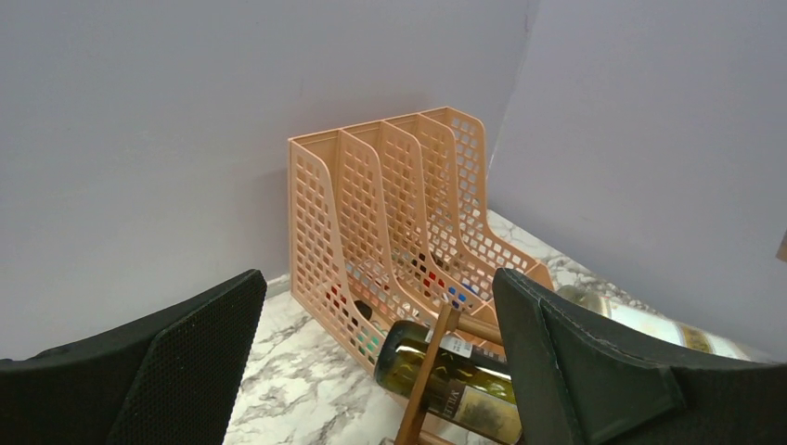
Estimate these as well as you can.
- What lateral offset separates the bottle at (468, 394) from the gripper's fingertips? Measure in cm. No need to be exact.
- 7 cm to the right.
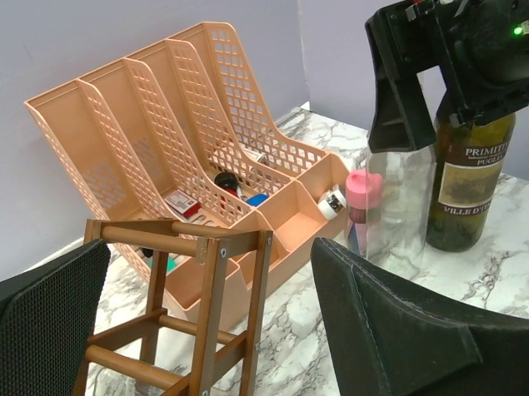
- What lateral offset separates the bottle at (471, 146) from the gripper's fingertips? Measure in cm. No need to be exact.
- 27 cm to the right.
